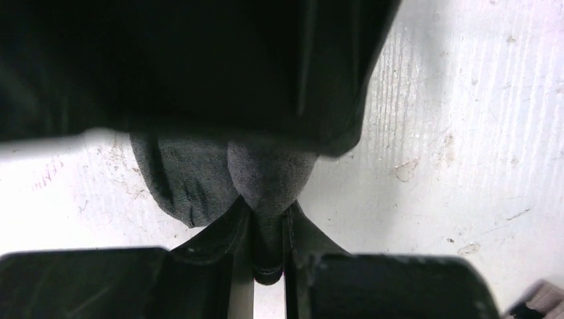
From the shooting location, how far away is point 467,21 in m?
0.121

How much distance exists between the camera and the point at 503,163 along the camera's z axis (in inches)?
5.47

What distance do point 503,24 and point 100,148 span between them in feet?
0.662

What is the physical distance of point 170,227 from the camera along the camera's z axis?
0.167 meters

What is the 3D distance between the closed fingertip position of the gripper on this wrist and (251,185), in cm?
3.7

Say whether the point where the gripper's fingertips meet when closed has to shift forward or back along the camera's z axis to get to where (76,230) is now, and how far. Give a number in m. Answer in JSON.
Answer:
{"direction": "forward", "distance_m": 0.024}

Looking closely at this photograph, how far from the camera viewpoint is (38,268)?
1.29 inches

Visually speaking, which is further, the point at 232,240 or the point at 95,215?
the point at 95,215

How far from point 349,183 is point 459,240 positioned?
6.9cm

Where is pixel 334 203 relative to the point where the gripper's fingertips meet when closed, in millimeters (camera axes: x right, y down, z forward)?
(34, 5, 4)

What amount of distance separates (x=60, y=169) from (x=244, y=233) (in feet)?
0.440

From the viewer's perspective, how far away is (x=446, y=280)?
31 mm

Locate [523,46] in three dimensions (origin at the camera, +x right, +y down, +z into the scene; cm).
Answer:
(10.5, -5.0, 12.2)

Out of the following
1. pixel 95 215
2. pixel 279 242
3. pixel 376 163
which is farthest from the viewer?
pixel 95 215

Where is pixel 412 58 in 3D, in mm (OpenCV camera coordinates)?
(59, -47, 128)

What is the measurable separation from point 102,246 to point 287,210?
0.436 ft

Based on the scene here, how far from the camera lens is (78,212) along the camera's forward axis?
0.556 ft

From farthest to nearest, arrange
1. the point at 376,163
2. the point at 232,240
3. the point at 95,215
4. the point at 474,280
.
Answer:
the point at 95,215 > the point at 376,163 > the point at 232,240 > the point at 474,280

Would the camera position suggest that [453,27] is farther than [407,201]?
No

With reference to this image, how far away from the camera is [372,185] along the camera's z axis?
0.148 metres

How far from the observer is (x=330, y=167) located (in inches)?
5.79

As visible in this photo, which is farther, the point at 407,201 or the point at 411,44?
the point at 407,201

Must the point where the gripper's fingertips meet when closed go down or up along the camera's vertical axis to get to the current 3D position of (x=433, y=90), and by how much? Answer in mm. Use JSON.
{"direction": "up", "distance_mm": 50}

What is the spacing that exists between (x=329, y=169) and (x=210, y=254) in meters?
0.089

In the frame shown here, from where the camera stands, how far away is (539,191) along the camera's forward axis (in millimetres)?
142

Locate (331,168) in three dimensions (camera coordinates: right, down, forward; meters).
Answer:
(0.026, 0.003, 0.147)

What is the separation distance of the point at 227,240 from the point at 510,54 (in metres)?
0.141
